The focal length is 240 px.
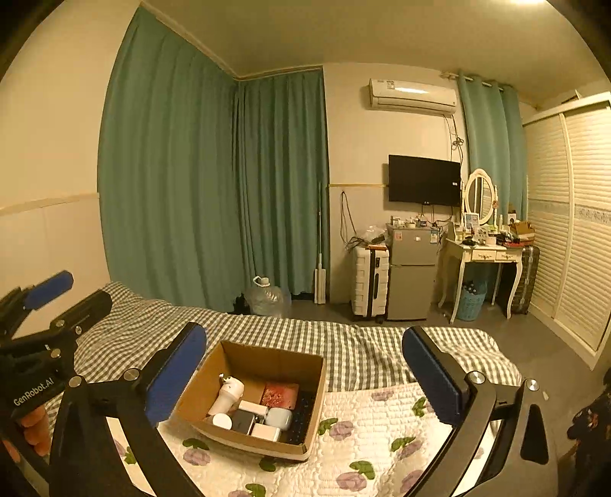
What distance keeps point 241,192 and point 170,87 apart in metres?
1.311

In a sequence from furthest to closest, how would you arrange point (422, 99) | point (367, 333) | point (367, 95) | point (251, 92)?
1. point (251, 92)
2. point (367, 95)
3. point (422, 99)
4. point (367, 333)

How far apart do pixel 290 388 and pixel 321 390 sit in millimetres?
102

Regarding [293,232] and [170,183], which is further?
[293,232]

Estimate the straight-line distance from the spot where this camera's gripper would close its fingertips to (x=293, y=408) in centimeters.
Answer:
36.6

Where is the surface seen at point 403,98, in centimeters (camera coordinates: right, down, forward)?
(89.4, -143.9, 164.4)

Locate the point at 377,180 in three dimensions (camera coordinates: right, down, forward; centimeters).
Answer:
(67.8, -71.1, 203.8)

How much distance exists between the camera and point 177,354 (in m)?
0.077

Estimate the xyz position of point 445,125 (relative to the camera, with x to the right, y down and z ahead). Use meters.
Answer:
(1.391, -1.294, 1.761)

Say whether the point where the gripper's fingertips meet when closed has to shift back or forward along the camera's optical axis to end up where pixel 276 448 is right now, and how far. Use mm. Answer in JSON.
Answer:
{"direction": "forward", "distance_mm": 134}

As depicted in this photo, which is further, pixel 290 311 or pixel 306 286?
pixel 306 286

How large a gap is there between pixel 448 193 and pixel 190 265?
2284 mm

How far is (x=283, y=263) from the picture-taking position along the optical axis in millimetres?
2434

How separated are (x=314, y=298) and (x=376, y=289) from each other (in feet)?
2.624

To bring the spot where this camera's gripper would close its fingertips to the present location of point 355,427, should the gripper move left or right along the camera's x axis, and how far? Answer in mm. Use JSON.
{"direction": "right", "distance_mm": 94}

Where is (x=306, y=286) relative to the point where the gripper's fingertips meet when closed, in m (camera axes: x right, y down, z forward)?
(0.024, 0.277, 2.326)

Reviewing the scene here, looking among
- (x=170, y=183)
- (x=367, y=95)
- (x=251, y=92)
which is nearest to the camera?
(x=170, y=183)

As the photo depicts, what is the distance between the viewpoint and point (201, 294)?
1.688 m

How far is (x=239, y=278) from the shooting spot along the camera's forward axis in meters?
2.394

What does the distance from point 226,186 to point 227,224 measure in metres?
0.368

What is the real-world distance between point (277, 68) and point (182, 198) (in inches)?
70.38

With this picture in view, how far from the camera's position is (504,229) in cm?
164.3

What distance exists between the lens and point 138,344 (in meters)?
0.504

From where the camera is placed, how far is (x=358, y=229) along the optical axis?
2169 millimetres

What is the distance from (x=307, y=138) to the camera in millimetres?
2094

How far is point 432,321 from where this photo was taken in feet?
5.908

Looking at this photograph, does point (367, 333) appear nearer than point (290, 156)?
Yes
